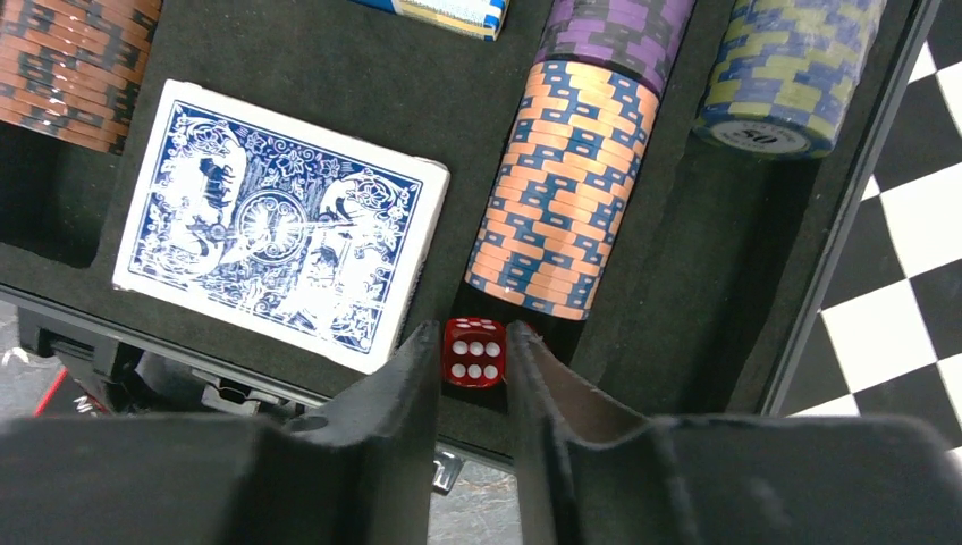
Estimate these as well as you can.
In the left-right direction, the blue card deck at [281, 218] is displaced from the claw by 5.7cm left.
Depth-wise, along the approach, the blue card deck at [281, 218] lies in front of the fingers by 2.4cm.
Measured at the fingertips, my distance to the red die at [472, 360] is 1.1cm.
